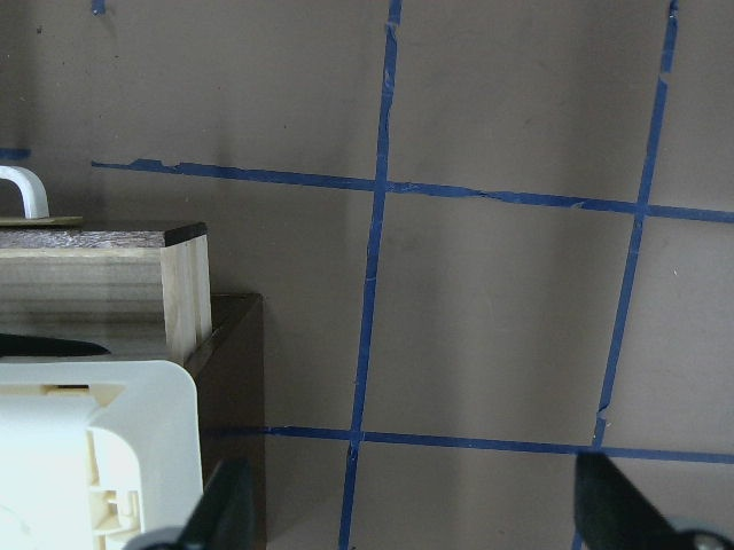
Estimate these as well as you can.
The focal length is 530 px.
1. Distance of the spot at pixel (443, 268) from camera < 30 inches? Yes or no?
yes
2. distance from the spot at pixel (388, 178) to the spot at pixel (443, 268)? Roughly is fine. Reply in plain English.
That's roughly 4 inches.
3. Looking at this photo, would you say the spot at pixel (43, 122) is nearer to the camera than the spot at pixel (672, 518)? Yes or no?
yes
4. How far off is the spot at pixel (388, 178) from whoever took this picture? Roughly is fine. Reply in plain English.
The camera is 18 inches from the spot at pixel (388, 178).
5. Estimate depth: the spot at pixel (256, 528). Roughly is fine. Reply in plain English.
It's 20 inches away.
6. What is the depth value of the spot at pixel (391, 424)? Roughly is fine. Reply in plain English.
That's 20 inches.
